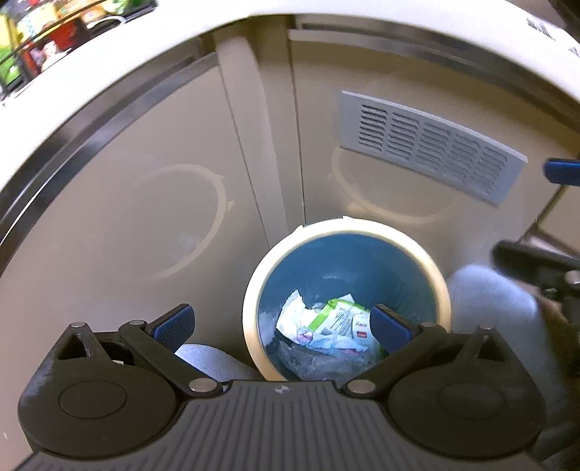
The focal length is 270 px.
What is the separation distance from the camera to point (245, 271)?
19.79 inches

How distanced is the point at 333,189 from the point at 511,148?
281 mm

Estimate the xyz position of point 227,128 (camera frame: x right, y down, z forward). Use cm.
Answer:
(-7.9, -15.2, 32.6)

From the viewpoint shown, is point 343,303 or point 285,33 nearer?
point 285,33

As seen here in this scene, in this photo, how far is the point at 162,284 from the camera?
1.050 feet

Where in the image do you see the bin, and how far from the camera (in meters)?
(254, 290), 0.392 meters

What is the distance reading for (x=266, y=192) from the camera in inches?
18.79

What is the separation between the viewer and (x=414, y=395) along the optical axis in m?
0.053

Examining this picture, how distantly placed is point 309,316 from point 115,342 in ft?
1.450

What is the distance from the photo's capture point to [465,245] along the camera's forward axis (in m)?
0.354

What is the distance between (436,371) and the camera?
60 mm

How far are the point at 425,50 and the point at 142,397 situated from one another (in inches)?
12.16

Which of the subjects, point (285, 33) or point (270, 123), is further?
point (270, 123)

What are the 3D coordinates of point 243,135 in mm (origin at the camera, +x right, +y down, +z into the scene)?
(-63, -156, 361)

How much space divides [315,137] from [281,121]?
0.059 m

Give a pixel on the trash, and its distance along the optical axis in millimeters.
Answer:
(326, 325), 485 millimeters

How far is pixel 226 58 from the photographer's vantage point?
10.23 inches

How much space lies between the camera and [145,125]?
0.680 feet
